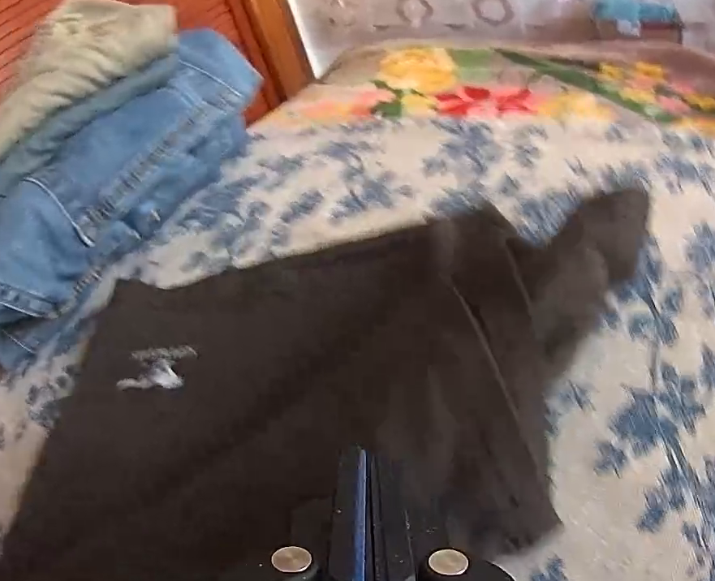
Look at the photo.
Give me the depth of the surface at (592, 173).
25.4cm

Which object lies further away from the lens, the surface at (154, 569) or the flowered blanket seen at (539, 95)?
The flowered blanket seen at (539, 95)

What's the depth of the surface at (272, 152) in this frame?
38.3cm

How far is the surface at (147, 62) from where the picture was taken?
28.0cm

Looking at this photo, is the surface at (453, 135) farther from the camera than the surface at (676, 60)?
Nope

